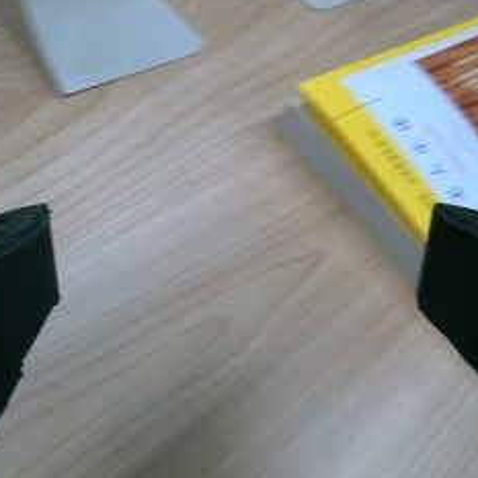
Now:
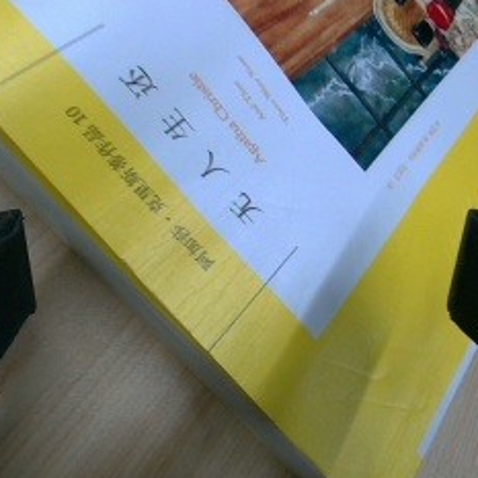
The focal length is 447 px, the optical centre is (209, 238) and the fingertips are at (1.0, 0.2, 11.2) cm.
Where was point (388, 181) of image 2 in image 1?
out of view
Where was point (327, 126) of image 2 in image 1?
out of view
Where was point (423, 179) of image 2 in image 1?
out of view
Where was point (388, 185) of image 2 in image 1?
out of view
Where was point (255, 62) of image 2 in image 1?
[460, 124]
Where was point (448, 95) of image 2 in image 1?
out of view
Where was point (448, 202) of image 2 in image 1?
out of view
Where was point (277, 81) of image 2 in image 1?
[474, 135]
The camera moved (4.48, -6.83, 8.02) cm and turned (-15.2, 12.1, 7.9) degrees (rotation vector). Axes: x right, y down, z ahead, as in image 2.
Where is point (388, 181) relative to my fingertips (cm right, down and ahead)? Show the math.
In image 1: out of view, so can't triangulate
Depth by eye ≈ 12.7 cm
Right of the camera = (x - centre x) * depth / focal length = (388 - 209) * 12.7 / 447 = 5.1 cm
Down from the camera = (y - centre y) * depth / focal length = (181 - 238) * 12.7 / 447 = -1.6 cm
Offset = (right, down, depth) - fingertips = (5.1, -1.6, 12.7) - (1.0, 0.2, 11.2) = (4.1, -1.8, 1.5) cm
Between the fingers? no
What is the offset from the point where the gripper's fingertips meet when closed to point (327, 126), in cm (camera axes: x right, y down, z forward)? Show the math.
In image 1: out of view, so can't triangulate
Depth by eye ≈ 12.3 cm
Right of the camera = (x - centre x) * depth / focal length = (327 - 209) * 12.3 / 447 = 3.2 cm
Down from the camera = (y - centre y) * depth / focal length = (126 - 238) * 12.3 / 447 = -3.1 cm
Offset = (right, down, depth) - fingertips = (3.2, -3.1, 12.3) - (1.0, 0.2, 11.2) = (2.2, -3.3, 1.1) cm
Between the fingers? no
